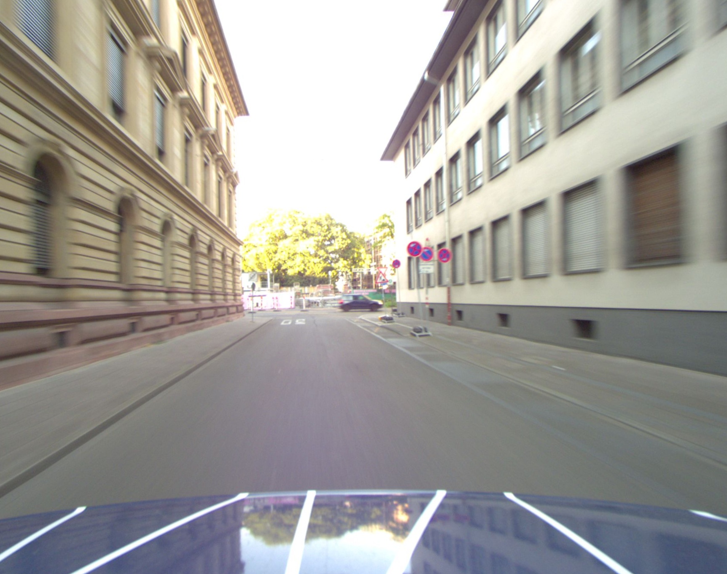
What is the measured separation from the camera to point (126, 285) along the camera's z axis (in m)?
10.8

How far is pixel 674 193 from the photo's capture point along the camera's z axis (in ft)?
24.7

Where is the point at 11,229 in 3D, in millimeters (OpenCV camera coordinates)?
(-6129, -1005, 5914)

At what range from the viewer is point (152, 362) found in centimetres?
899

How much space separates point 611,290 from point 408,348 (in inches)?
215

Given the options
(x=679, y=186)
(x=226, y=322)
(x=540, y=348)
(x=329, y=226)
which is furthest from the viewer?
(x=329, y=226)

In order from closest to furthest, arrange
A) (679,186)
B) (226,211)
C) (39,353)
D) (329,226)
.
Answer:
(39,353) → (679,186) → (226,211) → (329,226)

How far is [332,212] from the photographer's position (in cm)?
7709

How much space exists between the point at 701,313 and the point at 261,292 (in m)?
56.7

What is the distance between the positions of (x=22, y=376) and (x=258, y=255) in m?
70.8

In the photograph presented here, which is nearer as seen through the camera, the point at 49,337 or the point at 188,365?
the point at 49,337

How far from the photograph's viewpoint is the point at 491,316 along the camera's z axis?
1389 cm

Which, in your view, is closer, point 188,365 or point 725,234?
point 725,234

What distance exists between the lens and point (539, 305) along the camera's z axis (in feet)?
36.6

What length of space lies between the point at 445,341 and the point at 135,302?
10193mm

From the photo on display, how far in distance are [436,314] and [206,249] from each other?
472 inches

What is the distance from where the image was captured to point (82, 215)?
8.10 m

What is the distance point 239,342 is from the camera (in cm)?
1382

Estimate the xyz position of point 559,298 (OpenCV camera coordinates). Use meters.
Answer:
(4.75, 0.31, 10.32)

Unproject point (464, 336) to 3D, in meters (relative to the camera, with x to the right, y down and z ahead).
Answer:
(3.51, 1.82, 14.58)

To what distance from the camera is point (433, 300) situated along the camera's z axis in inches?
785

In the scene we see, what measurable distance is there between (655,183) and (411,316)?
54.8 ft

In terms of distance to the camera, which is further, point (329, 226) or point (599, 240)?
point (329, 226)
